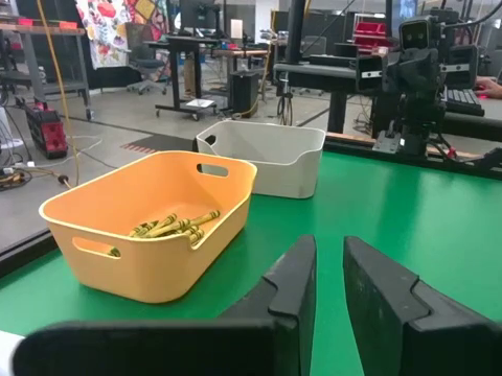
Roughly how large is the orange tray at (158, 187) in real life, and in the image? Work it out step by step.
Actual size ~ 20.4 cm
Edge pixels: (70, 267), (252, 187)
Size in pixels = sqrt((252 - 70)**2 + (267 - 187)**2) = 199 px
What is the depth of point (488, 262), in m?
0.400
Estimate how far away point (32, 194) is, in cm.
222.8
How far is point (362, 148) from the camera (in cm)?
74.0
